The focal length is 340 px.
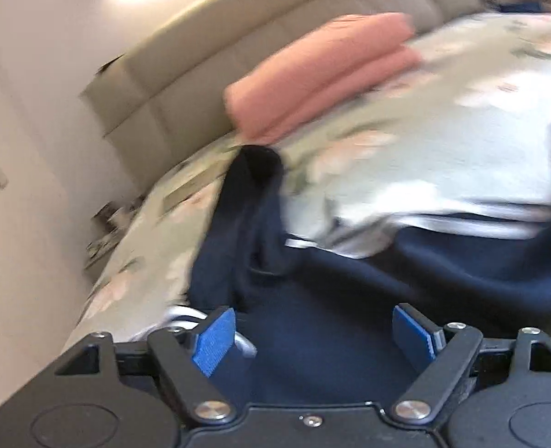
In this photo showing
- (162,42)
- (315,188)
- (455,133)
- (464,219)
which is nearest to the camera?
(464,219)

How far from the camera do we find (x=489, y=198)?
29.3 centimetres

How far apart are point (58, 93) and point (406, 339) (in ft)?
6.729

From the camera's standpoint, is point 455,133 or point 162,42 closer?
point 455,133

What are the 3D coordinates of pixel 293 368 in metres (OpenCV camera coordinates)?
(0.013, 0.119, 0.262)

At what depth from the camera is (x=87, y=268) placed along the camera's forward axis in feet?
5.170

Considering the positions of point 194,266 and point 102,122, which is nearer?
point 194,266

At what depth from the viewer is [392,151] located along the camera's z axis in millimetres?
506

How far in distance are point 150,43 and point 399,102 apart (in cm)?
117.3

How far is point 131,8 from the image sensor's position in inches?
53.66

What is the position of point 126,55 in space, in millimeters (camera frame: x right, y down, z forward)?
(-704, -765, 1329)

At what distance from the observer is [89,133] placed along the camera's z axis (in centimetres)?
164.1

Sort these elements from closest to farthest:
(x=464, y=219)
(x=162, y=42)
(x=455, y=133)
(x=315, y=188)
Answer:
(x=464, y=219), (x=455, y=133), (x=315, y=188), (x=162, y=42)

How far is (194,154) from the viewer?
1435 mm

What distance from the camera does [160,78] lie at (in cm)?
136.9

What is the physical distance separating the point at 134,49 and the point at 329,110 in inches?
40.20

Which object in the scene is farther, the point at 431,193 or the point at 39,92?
the point at 39,92

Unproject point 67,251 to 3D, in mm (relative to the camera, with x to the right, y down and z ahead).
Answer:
(-1101, 139, 1555)

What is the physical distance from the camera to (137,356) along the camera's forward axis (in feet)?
0.277

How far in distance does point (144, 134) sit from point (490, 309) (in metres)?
1.543

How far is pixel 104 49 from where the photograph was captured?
4.737 ft

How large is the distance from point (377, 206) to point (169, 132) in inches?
49.88

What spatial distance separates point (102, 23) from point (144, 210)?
107.4 cm
